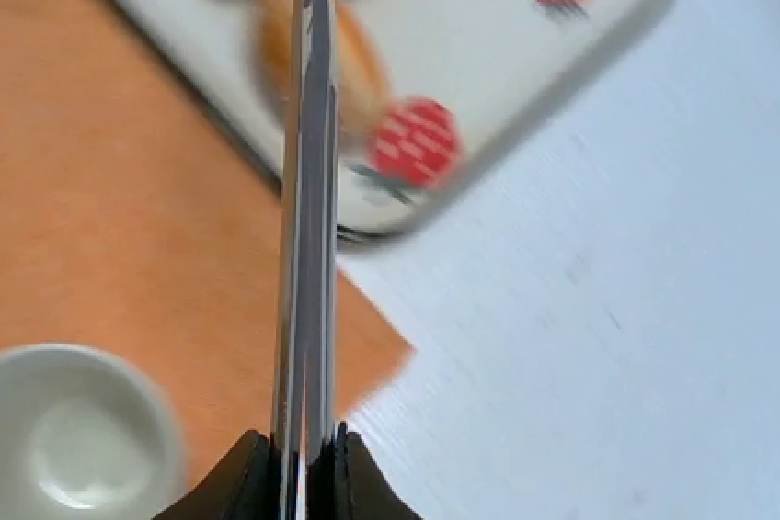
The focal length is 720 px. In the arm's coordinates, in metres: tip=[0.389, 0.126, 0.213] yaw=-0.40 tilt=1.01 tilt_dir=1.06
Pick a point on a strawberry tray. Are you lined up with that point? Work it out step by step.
Strawberry tray: at (482, 10)
Going straight down, the gripper lands at: (249, 449)
Gap right in the picture ≈ 0.119 m
Gap up in the picture ≈ 0.233 m
Picture right, in the arm's axes = (cos(yaw), sin(yaw)) = (cos(-0.40), sin(-0.40)) = (0.921, -0.389)
Picture up, in the arm's axes = (-sin(yaw), cos(yaw)) = (0.389, 0.921)
Move = gap right × picture right + gap up × picture up = 0.119 × (0.921, -0.389) + 0.233 × (0.389, 0.921) = (0.200, 0.168) m
Goal = tip + move = (0.389, 0.126) + (0.200, 0.168) = (0.589, 0.294) m
Distance to move = √(0.200² + 0.168²) = 0.261 m
Lined up (within 0.02 m)? 0.261 ≥ 0.02, so no
